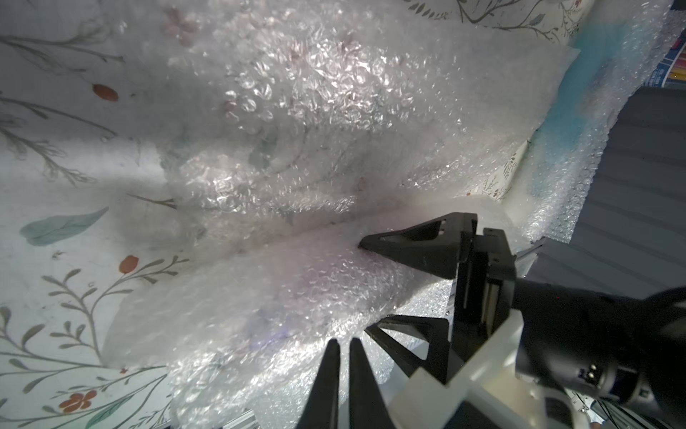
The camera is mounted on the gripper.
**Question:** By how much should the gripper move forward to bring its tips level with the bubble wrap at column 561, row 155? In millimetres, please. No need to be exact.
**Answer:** 261

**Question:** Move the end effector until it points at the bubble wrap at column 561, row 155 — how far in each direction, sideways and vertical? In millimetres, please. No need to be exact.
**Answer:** right by 295, up by 8

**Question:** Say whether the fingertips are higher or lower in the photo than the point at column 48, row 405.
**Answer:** higher

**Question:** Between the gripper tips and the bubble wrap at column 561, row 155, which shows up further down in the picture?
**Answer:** the gripper tips

